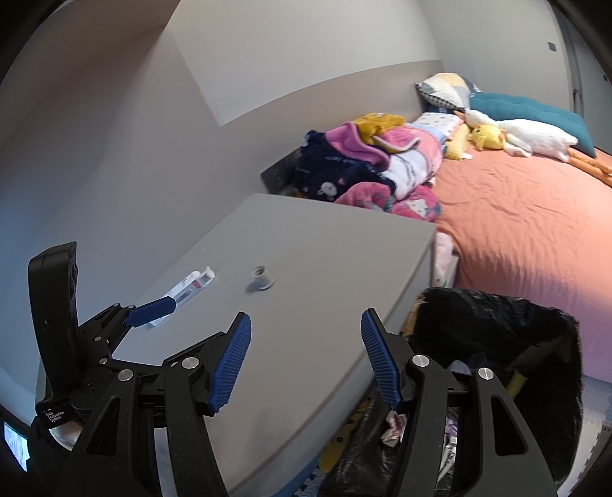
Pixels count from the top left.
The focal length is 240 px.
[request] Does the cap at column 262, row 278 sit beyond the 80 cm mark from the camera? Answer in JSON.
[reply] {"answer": false}
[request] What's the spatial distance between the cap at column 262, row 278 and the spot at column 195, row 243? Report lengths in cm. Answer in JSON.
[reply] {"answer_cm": 32.2}
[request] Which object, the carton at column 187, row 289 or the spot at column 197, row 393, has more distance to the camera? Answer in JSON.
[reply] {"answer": "carton at column 187, row 289"}
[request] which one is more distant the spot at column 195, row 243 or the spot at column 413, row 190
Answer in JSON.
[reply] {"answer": "spot at column 413, row 190"}
